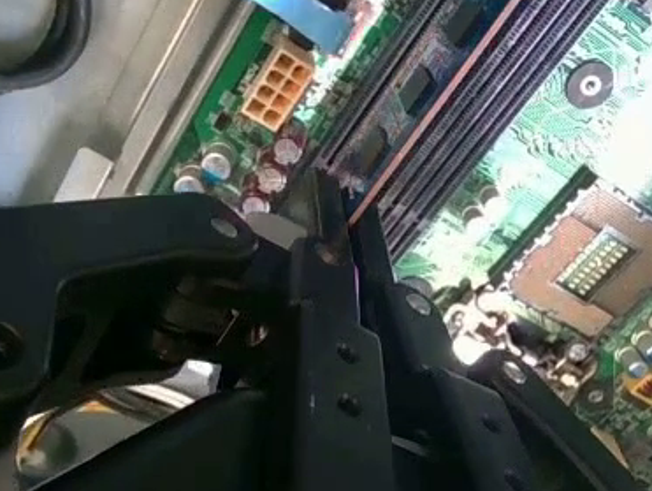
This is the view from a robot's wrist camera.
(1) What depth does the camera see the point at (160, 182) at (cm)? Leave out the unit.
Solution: 18.6
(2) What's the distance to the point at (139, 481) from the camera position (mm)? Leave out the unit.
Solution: 68
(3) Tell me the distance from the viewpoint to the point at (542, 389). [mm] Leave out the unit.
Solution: 117
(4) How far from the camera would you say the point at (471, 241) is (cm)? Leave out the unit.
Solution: 19.7
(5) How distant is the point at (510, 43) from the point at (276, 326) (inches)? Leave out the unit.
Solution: 3.9
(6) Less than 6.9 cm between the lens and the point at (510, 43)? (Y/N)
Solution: N
